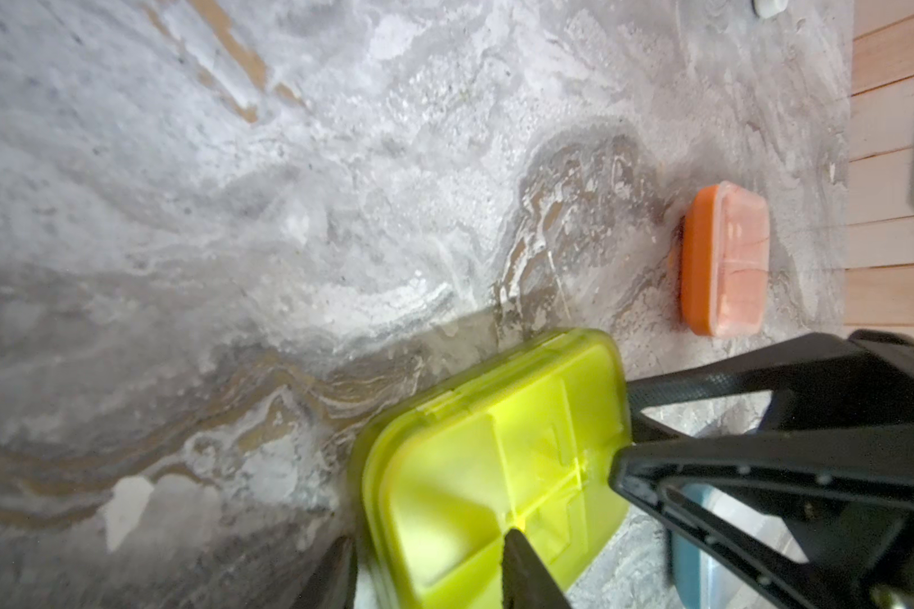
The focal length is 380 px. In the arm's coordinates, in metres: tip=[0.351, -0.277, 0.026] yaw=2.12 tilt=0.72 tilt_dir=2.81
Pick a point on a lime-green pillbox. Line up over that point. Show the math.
Lime-green pillbox: pixel (481, 456)
Spot straight below the gripper: (427, 548)
Error right in the image ≈ 0.010 m
Error up in the image ≈ 0.022 m
Image right, in the arm's axes = (cos(yaw), sin(yaw)) = (cos(2.12), sin(2.12)) = (-0.522, 0.853)
Image up, in the arm's axes = (-sin(yaw), cos(yaw)) = (-0.853, -0.522)
Move = error right × image right + error up × image up = 0.010 × (-0.522, 0.853) + 0.022 × (-0.853, -0.522) = (-0.024, -0.003) m
Target = tip + move = (0.351, -0.277) + (-0.024, -0.003) = (0.327, -0.280) m
Length of the move = √((-0.024)² + (-0.003)²) = 0.024 m
Lined up to begin with (within 0.02 m)? 0.024 ≥ 0.02, so no
